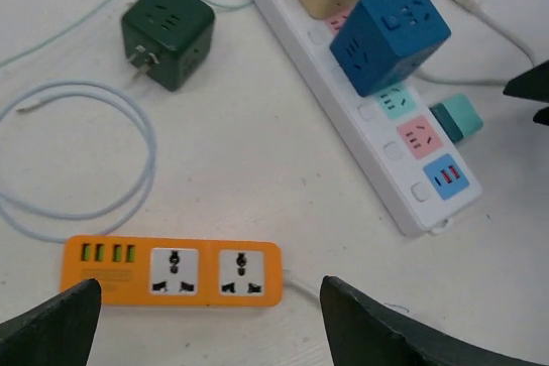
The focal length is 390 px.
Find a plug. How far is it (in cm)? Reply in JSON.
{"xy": [169, 24], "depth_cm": 30.1}
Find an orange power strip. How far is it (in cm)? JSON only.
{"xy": [137, 270], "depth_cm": 27.8}
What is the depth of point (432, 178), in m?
0.336
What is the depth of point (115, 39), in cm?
35.4
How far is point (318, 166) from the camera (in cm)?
35.6
